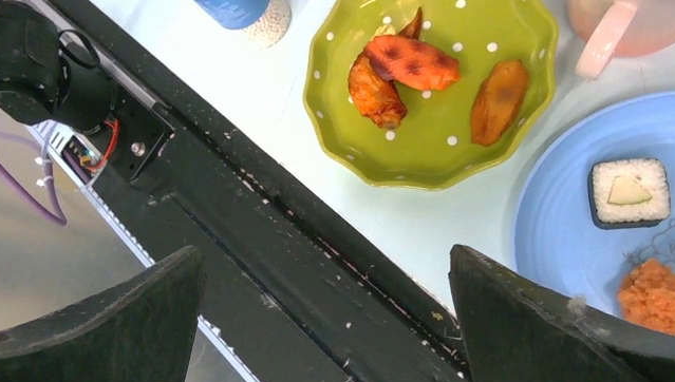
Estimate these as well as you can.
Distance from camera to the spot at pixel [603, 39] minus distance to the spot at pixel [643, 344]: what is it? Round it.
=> Approximately 8 in.
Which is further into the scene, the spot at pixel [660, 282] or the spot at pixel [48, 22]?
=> The spot at pixel [48, 22], by depth.
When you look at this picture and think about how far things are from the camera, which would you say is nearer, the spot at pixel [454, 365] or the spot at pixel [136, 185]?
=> It looks like the spot at pixel [454, 365] is nearer.
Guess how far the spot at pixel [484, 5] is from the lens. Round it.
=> Approximately 14 in.
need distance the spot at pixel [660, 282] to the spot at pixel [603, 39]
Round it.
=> It comes to 6 in.
